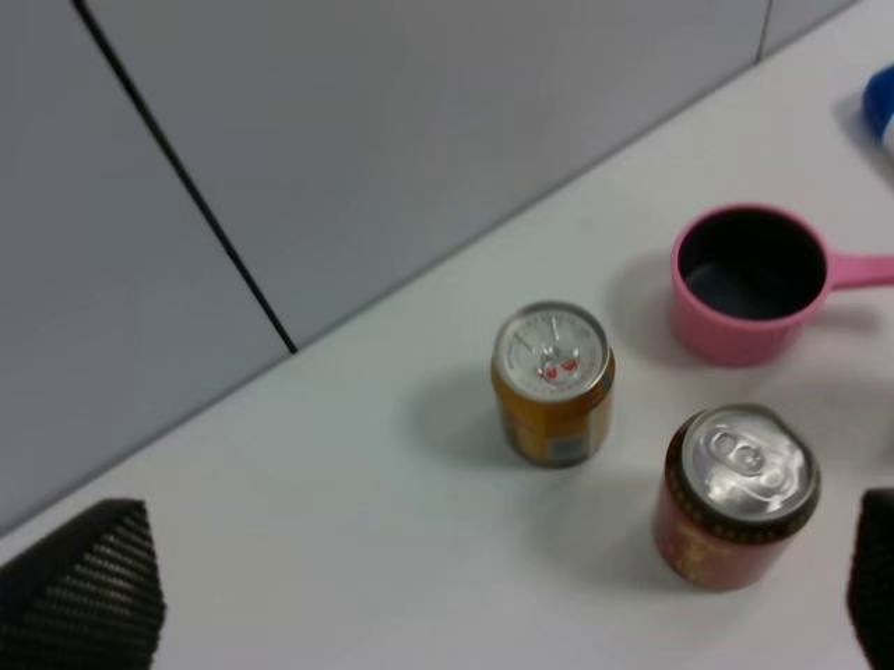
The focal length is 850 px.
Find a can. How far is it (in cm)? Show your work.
Position in the image: (553, 359)
Edge pixels: (493, 384), (612, 384)
Size in pixels = 612 - 493 = 119 px
True size ≈ 5.7 cm
Depth = focal length · true size / size in pixels = 850 · 5.7 / 119 = 40.7 cm
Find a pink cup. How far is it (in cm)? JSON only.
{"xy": [752, 271], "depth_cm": 51.2}
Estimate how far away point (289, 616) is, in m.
0.44
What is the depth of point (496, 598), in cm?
43.2
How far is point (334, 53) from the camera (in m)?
0.40
